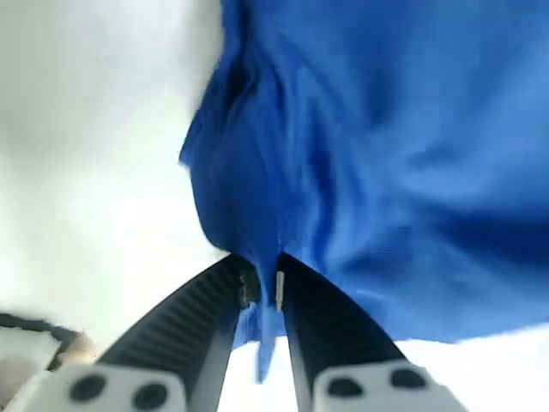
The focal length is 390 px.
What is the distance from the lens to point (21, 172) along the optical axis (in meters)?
0.15

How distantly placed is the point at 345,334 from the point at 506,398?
147mm

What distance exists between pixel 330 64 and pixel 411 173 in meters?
0.05

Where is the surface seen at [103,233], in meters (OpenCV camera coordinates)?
(-0.075, 0.011, 0.161)

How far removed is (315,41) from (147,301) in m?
0.13

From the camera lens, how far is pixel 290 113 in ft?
0.41

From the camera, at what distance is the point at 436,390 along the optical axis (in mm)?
73

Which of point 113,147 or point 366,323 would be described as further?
point 113,147

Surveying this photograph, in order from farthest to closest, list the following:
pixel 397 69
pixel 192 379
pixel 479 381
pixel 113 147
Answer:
pixel 479 381 > pixel 113 147 > pixel 397 69 > pixel 192 379

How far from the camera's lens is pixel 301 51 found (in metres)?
0.12

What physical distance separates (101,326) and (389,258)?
13.9 cm

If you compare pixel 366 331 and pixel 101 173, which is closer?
pixel 366 331

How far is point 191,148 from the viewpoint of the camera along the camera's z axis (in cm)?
13.5

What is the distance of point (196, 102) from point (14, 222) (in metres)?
0.10

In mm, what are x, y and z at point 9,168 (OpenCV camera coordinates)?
(-106, -15, 150)

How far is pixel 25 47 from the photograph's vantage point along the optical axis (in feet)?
0.42

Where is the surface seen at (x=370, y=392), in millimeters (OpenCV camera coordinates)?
(16, 34, 71)

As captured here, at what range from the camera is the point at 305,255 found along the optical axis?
0.15m

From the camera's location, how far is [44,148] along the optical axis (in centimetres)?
14.5

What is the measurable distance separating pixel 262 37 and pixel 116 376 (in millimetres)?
96

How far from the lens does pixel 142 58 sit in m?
0.12

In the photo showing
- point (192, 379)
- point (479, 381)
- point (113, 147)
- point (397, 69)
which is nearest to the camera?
point (192, 379)

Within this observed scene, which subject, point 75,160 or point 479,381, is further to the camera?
point 479,381
